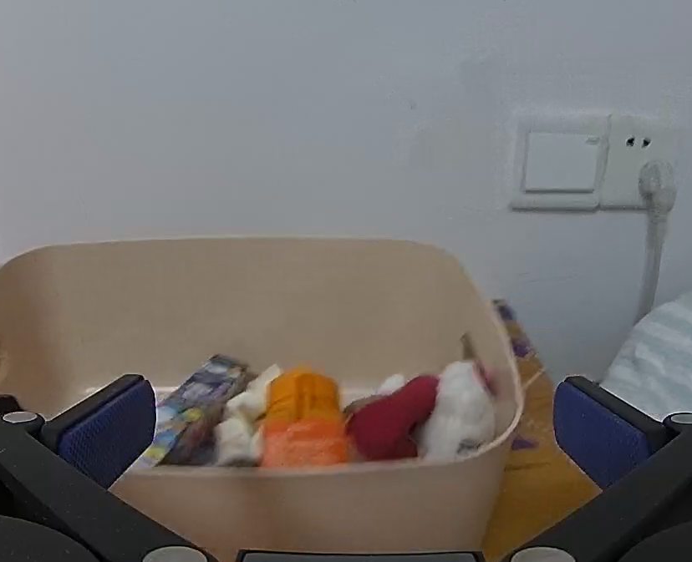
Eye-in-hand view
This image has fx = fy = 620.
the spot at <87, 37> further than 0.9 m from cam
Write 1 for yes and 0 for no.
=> 0
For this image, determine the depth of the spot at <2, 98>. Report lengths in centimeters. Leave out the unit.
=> 44.4
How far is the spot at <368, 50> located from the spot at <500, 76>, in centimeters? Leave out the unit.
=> 10.7
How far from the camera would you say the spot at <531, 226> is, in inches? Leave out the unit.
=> 20.9
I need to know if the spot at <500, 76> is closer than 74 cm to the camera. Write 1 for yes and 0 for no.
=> 1
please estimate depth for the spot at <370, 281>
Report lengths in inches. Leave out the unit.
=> 15.6
